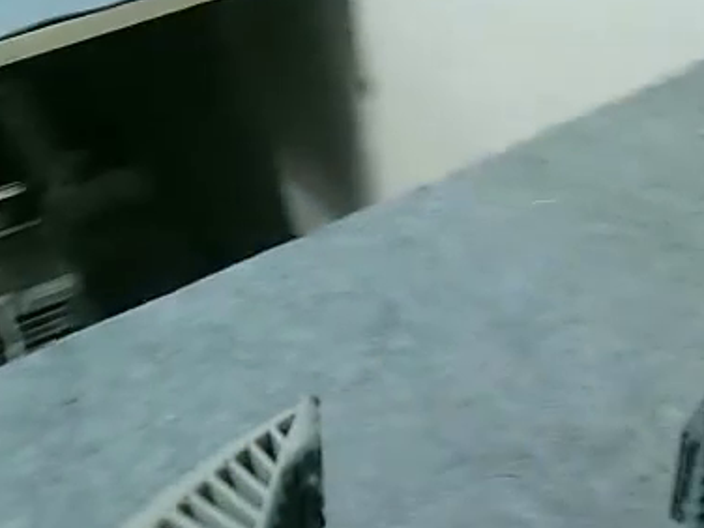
Give me the depth of the point at column 29, row 36. A rough figure will do. Don't use digits. Nine hundred ninety-nine millimetres.
In terms of distance from the camera, does the point at column 308, row 128 exceed the point at column 422, row 85? Reply YES or NO. YES.
I'm trying to figure out if the point at column 315, row 96 or the point at column 309, row 519 is closer to the camera. Which? The point at column 309, row 519.
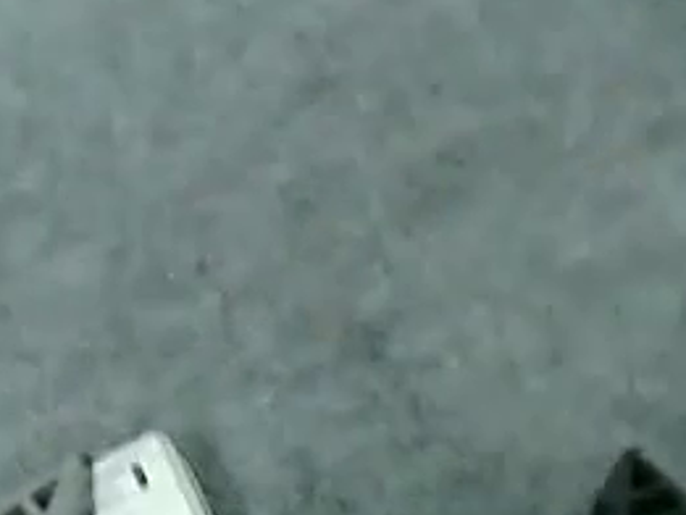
Give me the depth of the point at column 655, row 237. A rough figure will do. Don't use digits. Two hundred seventy-four millimetres.
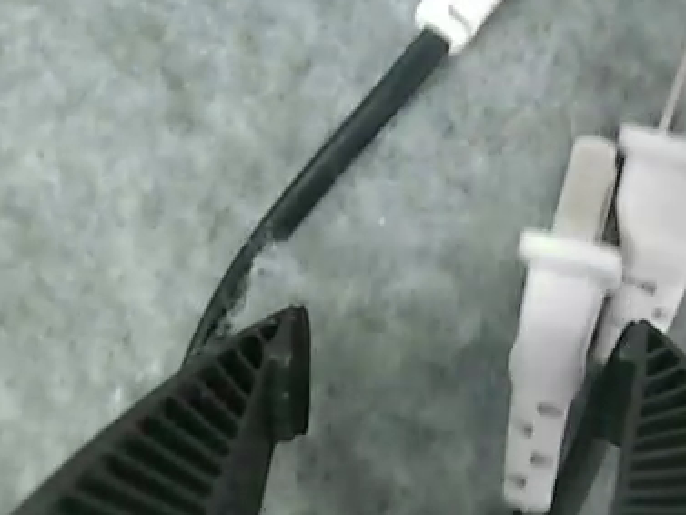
Give me the depth of the point at column 242, row 4. A rough figure will do. Don't use digits. One hundred thirty-six millimetres.
